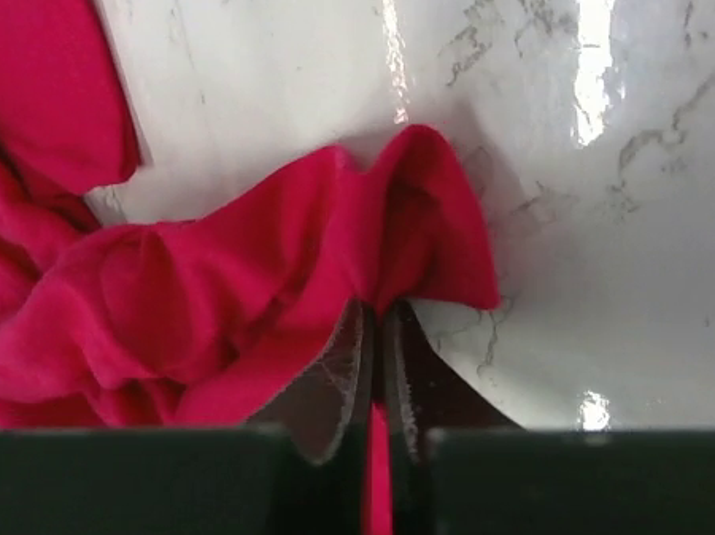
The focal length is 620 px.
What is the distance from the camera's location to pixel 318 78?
0.136 m

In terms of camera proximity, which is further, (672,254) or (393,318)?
(393,318)

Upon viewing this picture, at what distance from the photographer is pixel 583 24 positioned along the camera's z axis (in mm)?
95

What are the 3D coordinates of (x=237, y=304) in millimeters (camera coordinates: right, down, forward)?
(-30, 9, 159)

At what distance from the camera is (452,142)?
12.1 cm

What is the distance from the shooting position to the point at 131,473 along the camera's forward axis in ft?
0.111

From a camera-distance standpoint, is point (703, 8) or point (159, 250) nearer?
point (703, 8)

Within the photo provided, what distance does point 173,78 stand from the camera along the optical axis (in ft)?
0.557

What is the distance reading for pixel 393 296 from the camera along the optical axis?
0.133 meters

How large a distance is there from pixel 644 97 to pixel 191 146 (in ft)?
0.412

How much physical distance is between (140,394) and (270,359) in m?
0.076

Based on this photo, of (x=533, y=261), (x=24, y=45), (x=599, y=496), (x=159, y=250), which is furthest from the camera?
(x=24, y=45)

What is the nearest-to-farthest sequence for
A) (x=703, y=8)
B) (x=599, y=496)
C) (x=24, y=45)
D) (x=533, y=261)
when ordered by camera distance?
(x=599, y=496) → (x=703, y=8) → (x=533, y=261) → (x=24, y=45)

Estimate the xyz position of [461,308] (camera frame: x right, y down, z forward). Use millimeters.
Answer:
(23, 9, 139)

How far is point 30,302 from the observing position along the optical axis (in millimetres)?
188

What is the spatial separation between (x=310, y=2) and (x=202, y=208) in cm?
8.1

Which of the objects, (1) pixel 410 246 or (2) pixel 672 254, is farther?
(1) pixel 410 246

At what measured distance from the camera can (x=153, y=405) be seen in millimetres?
211

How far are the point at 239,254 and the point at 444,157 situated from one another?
0.059m

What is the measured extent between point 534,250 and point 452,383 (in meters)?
0.039

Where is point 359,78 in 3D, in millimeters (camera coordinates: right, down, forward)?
(1, -40, 129)

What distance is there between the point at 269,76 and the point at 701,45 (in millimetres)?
94

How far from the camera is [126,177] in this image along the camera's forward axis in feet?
0.661
